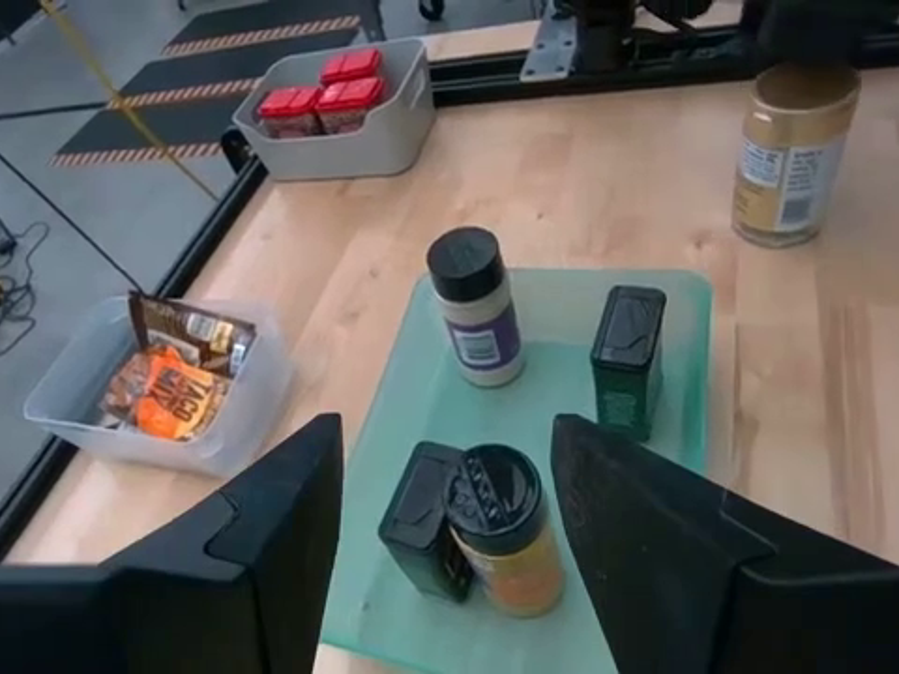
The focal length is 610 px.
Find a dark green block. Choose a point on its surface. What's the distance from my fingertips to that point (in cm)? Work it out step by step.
Where the fingertips would meet: pixel (443, 448), depth ~ 11.0 cm
Dark green block: pixel (628, 347), depth ~ 32.3 cm
Forward = object depth - fingertip depth = 32.3 - 11.0 = 21.3 cm
Right of the fingertips ~ 11.9 cm
Down from the fingertips ~ -1.7 cm
Straight-line distance = sqrt(forward**2 + right**2 + down**2) = sqrt(21.3**2 + 11.9**2 + (-1.7)**2) = 24.5 cm
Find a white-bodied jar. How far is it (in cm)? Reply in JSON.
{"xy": [472, 309], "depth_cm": 37.1}
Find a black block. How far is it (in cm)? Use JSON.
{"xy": [420, 525], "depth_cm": 29.2}
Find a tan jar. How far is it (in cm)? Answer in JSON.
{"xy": [795, 122], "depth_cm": 36.9}
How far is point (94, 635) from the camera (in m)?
0.036
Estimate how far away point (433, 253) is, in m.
0.368
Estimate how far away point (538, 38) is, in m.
0.680
